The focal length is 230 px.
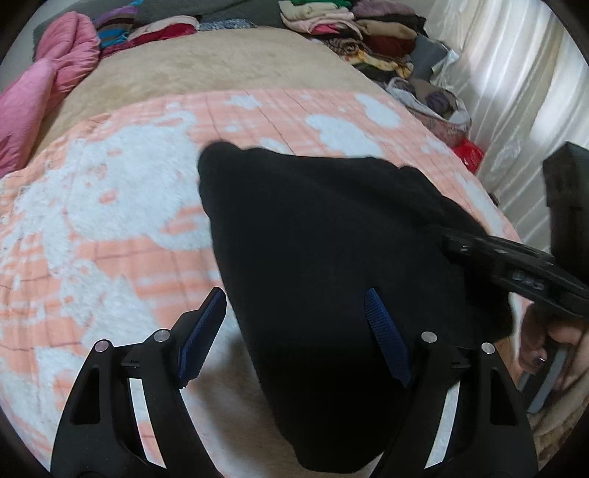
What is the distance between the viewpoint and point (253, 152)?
17.8 centimetres

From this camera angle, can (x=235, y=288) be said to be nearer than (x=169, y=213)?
Yes

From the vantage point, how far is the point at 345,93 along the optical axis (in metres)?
0.439

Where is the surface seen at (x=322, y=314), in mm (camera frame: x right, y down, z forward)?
(15, 43, 115)

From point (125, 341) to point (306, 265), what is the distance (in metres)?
0.147

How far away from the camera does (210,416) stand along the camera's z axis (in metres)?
0.109

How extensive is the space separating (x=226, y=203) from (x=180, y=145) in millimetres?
154

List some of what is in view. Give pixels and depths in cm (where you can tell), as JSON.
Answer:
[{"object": "black garment", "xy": [324, 265], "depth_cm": 13.2}, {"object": "peach-and-white blanket", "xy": [110, 228], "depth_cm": 16.5}, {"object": "pink jacket", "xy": [44, 92]}]

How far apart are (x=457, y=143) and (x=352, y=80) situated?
975 mm

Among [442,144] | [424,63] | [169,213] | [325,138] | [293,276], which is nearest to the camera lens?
[293,276]

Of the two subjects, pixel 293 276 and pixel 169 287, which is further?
pixel 169 287

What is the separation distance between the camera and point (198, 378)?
0.122 meters

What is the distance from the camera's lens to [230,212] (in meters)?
0.153

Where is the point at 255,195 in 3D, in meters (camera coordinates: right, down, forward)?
(-0.027, -0.027, 0.155)

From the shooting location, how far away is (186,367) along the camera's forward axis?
0.060 meters

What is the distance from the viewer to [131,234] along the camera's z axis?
16.8cm

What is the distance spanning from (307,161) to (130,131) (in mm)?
277

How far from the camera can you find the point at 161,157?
0.225m
